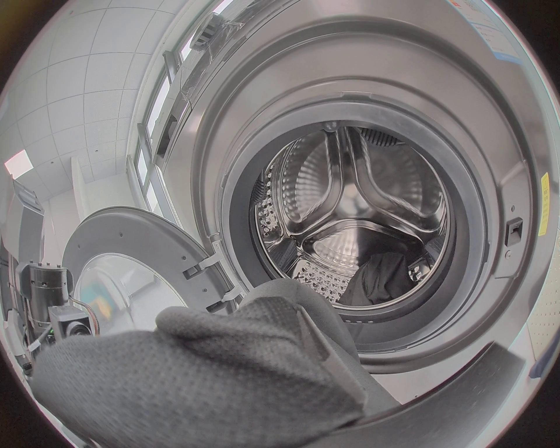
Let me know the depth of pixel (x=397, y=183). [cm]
Approximately 31.2 cm.

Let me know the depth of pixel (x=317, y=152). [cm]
Approximately 40.1 cm.

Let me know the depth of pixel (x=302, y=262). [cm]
Approximately 51.0 cm.

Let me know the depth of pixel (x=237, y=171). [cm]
Approximately 16.4 cm.

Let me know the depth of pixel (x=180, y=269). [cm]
Approximately 22.2 cm.

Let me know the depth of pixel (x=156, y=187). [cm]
Approximately 196.9 cm.

